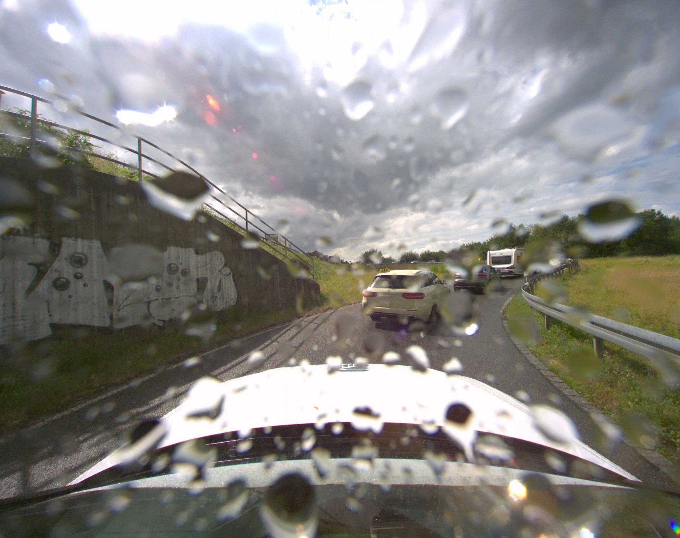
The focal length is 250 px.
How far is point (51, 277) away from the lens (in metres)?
4.57

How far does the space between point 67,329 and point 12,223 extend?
192 cm

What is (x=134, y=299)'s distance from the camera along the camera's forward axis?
5.86m

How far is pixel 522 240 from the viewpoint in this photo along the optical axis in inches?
2773

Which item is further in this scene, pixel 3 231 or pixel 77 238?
pixel 77 238

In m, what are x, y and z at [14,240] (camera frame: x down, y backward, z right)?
(-0.45, -4.24, -5.51)

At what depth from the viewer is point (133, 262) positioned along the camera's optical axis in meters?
5.90

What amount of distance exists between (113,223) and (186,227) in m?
1.76

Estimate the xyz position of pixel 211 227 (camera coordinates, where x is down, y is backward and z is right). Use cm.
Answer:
(-123, -796, -419)

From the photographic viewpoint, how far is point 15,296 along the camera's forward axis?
4140mm

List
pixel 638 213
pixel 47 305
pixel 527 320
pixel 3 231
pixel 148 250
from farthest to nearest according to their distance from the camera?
pixel 638 213 > pixel 527 320 > pixel 148 250 > pixel 47 305 > pixel 3 231

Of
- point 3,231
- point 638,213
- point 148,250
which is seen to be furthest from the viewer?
point 638,213

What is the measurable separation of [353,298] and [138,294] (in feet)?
31.6

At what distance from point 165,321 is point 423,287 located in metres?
6.72

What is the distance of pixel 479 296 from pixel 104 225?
1385cm

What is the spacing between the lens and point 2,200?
160 inches

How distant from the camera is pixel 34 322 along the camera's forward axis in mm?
4338

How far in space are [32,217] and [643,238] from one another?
75.4m

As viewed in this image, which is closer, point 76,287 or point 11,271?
point 11,271

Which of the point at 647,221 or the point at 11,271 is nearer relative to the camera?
the point at 11,271

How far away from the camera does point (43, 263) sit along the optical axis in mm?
4482

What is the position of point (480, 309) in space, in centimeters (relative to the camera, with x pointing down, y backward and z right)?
(145, -884, 473)

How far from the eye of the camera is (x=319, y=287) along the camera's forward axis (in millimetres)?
13158
